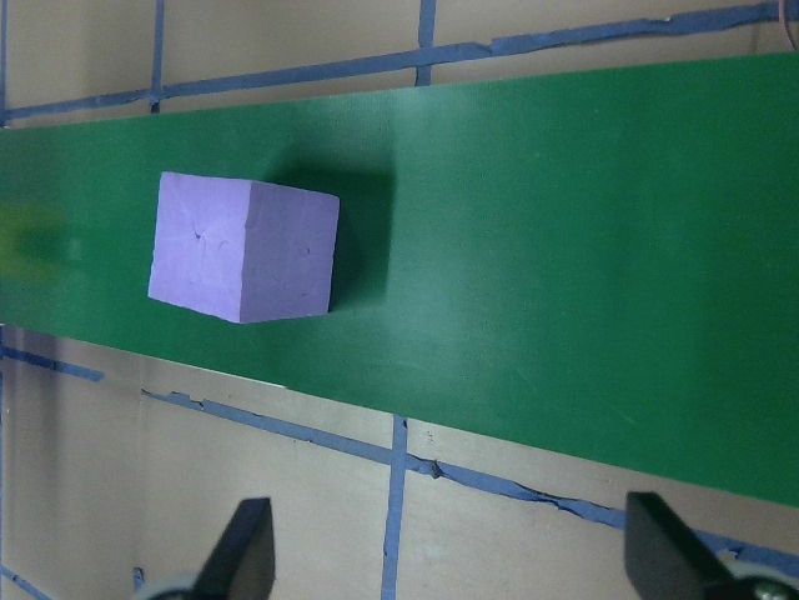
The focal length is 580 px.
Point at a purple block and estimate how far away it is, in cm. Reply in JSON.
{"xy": [242, 255], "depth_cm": 24.2}
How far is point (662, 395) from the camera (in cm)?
21.3
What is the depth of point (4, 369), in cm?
60.4
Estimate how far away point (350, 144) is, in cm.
27.8
